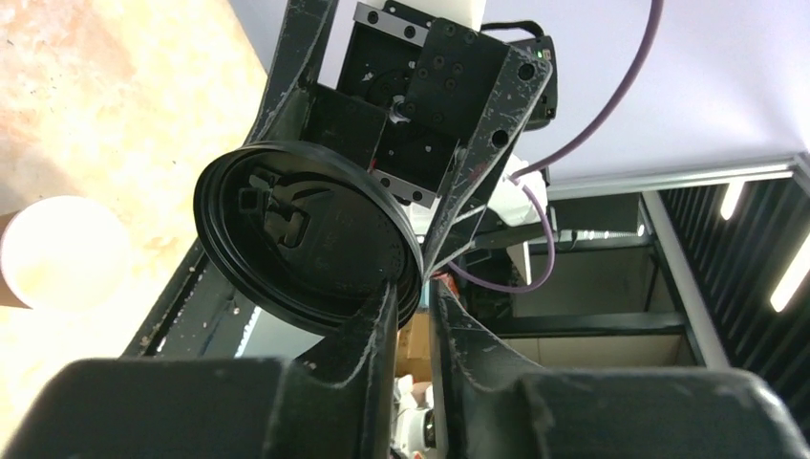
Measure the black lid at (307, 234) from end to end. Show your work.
Actual span ≈ 8.9 cm
Edge pixels: (202, 172), (418, 301)
Apparent span = √((418 − 202)² + (301 − 172)²) = 252 px
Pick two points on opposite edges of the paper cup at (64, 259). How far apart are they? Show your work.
Actual span ≈ 8.5 cm
Edge pixels: (64, 196), (64, 312)
Apparent span = 312 − 196 = 116 px
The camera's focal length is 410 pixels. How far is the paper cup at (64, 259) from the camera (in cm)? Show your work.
Depth = focal length × actual span / apparent span = 410 × 8.5 / 116 = 30.0 cm
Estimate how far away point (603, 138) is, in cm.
81.3
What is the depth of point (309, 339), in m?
0.772
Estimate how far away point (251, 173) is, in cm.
15.2
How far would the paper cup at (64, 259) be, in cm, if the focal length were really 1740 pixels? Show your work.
Depth = focal length × actual span / apparent span = 1740 × 8.5 / 116 = 127.5 cm
